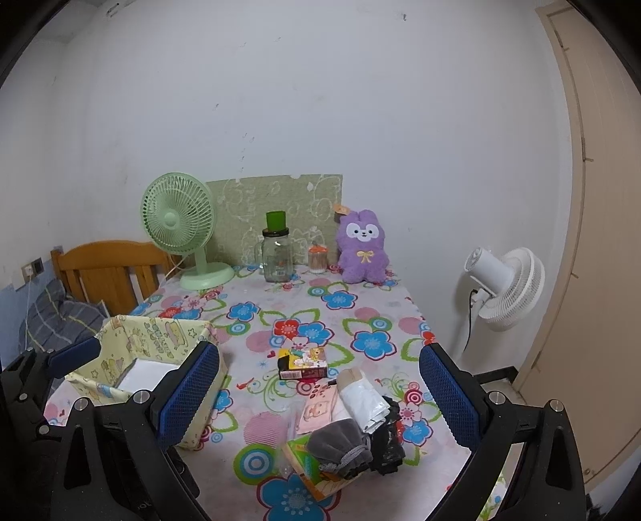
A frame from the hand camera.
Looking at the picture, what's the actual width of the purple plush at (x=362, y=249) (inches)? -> roughly 4.8 inches
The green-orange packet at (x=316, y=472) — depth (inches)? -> roughly 7.1 inches
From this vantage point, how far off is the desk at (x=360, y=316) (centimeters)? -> roughly 50.2 centimeters
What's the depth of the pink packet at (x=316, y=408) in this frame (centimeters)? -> roughly 25.9 centimeters
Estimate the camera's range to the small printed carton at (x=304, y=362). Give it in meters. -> roughly 0.346 meters
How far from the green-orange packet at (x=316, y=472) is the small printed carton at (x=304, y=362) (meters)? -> roughly 0.177 meters
